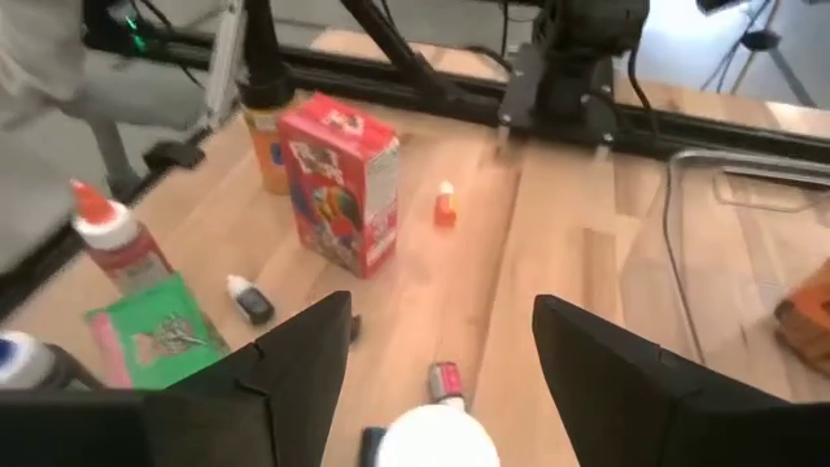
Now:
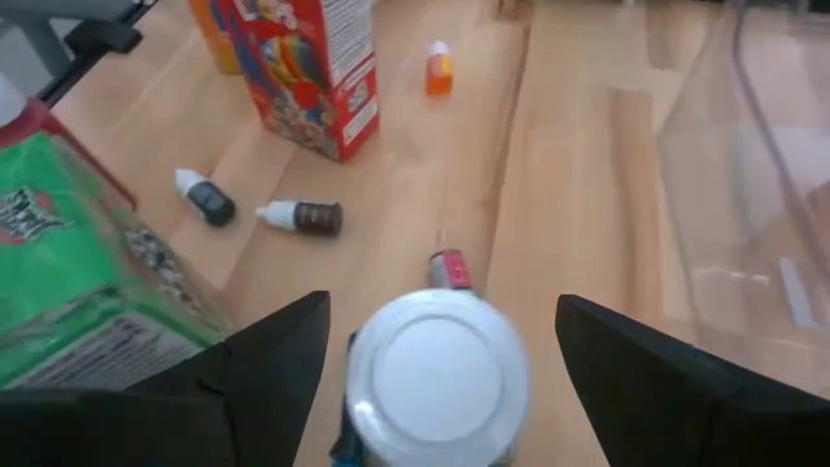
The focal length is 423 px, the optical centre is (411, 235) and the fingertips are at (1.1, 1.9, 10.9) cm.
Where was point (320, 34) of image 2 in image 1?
[361, 191]
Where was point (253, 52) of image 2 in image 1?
[305, 193]
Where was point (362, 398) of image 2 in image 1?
out of view
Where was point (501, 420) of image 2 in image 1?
out of view
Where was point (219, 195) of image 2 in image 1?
[264, 301]
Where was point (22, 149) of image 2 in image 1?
[165, 285]
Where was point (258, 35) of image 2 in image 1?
[312, 183]
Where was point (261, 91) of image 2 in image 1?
[304, 217]
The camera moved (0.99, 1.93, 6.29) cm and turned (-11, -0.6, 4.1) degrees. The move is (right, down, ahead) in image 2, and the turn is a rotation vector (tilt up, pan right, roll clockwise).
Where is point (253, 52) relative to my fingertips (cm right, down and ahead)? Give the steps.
Same point in image 1: (305, 193)
Lens distortion: small
With the camera's turn undone = (305, 193) rotated by (11, 0.6, -4.1) degrees = (300, 117)
Shift in y = 117 - 52 = 65 px
Pixels from centre = 117 - 235 = -118 px
Depth = (focal length * move down - pixels from centre * move ahead) / shift = (423 * 1.93 - (-118) * 6.29) / 65 = (816.39 - (-742.22)) / 65 = 1558.61 / 65 = 24.0 cm
Right of the camera: about -9.1 cm
Down from the camera: about -10.5 cm
Offset = (right, down, depth) - fingertips = (-9.1, -10.5, 24.0) - (1.1, 1.9, 10.9) = (-10.2, -12.4, 13.1) cm
If I closed now, would that point be between the fingertips? no
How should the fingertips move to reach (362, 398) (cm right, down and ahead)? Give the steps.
Same point in image 1: out of view, so can't triangulate
Depth: about 9.8 cm
Right of the camera = (x - centre x) * depth / focal length = (362 - 411) * 9.8 / 423 = -1.1 cm
Down from the camera = (y - centre y) * depth / focal length = (398 - 235) * 9.8 / 423 = 3.8 cm
Offset = (right, down, depth) - fingertips = (-1.1, 3.8, 9.8) - (1.1, 1.9, 10.9) = (-2.2, 1.9, -1.1) cm
If I closed now, would that point be between the fingertips? maybe
